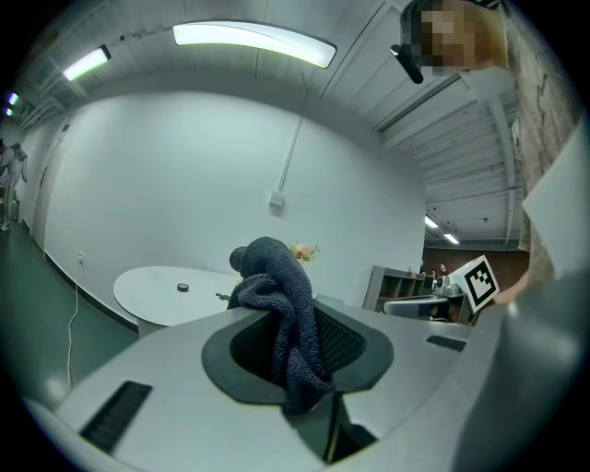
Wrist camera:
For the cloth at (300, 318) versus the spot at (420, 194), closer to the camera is the cloth at (300, 318).
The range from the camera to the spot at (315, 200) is 1050 millimetres.
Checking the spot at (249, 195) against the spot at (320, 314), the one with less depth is the spot at (320, 314).
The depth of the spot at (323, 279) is 1057 millimetres.
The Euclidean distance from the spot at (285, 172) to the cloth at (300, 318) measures 1039 millimetres.
